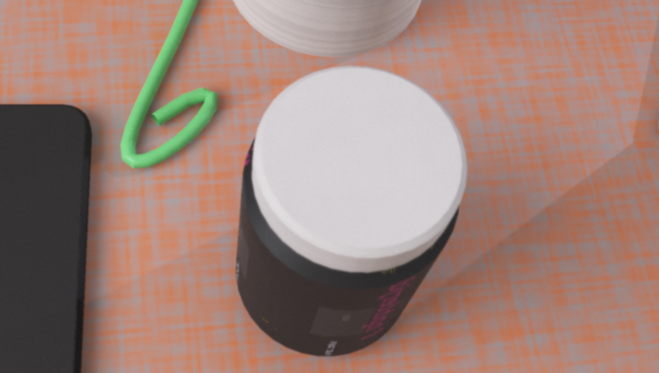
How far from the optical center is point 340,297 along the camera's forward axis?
25.4 centimetres

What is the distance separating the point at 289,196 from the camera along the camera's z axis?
235 millimetres

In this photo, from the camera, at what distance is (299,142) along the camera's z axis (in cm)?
24.3

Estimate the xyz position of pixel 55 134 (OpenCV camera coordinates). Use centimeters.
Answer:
(-10.3, -2.0, 33.5)

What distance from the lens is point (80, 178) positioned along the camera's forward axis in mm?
329

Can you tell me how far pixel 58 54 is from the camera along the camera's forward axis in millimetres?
360

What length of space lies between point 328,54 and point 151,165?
0.291 feet

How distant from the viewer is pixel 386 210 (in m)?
0.24

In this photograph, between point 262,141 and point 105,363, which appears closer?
point 262,141

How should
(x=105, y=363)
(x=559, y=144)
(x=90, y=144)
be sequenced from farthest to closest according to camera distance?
(x=559, y=144)
(x=90, y=144)
(x=105, y=363)

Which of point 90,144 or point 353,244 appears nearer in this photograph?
point 353,244

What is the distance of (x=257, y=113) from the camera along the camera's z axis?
0.36m

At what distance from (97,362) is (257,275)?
0.07 meters

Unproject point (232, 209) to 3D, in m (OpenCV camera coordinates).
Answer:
(-0.037, 0.009, 0.340)

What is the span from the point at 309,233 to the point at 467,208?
0.440 ft

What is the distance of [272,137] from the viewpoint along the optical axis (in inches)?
9.54

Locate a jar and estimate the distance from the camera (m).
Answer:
(345, 207), 0.236 m

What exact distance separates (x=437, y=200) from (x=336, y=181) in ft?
0.09
